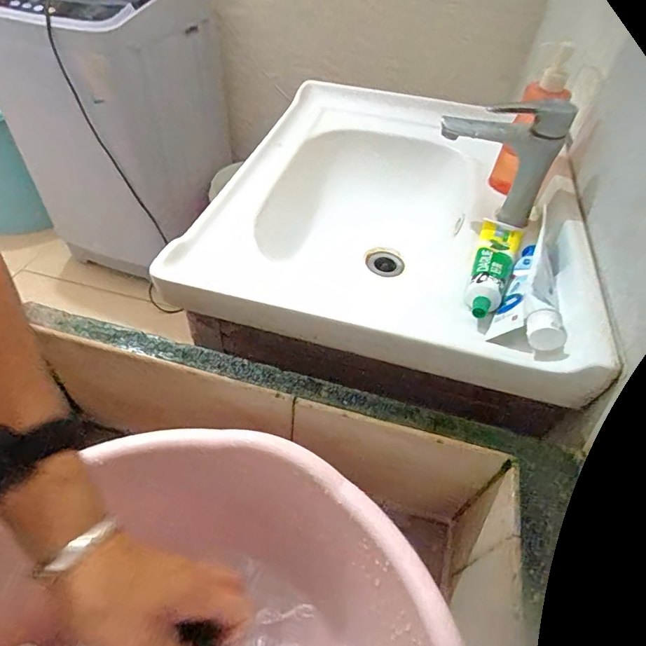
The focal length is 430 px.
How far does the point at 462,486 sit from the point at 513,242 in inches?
13.00

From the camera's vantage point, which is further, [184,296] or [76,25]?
[76,25]

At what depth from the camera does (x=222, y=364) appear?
43.5 centimetres

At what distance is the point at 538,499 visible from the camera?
37.2cm

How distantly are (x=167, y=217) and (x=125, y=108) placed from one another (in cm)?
30.9

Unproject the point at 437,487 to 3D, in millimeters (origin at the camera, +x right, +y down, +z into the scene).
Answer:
(124, 178, 468)

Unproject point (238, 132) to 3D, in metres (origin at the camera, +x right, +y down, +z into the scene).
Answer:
(-0.290, -0.654, 1.486)

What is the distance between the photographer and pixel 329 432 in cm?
44.4

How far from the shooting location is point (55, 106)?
103.3 centimetres

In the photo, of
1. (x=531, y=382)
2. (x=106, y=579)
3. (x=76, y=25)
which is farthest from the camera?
(x=76, y=25)

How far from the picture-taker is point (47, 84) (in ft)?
3.29

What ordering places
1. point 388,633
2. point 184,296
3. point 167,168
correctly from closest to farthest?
point 388,633 < point 184,296 < point 167,168

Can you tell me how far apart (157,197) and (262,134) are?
45.5 cm

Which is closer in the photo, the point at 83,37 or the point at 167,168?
the point at 83,37

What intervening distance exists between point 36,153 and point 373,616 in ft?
4.47

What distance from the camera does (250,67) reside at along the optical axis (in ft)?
4.39

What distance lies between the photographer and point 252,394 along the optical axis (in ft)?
1.41

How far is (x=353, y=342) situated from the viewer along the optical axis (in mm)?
443

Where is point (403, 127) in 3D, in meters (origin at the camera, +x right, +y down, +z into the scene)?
(0.150, -0.364, 0.806)

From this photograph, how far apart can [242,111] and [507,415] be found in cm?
133.6

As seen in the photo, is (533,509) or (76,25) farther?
(76,25)

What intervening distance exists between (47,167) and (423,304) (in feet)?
3.71

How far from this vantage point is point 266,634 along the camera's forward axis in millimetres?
436
